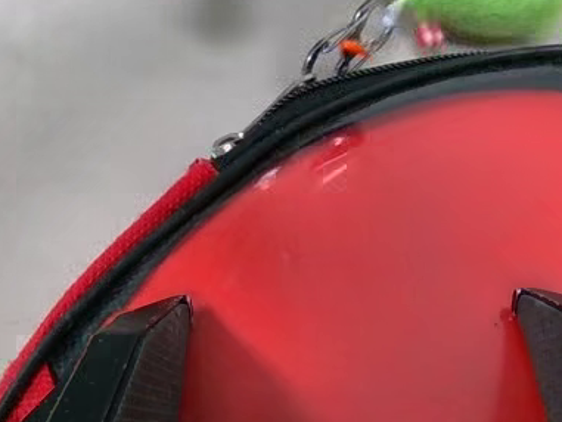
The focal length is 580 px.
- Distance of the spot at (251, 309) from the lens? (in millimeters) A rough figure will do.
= 104
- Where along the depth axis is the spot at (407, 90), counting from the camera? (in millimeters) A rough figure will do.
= 125
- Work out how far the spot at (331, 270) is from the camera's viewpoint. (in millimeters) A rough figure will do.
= 107
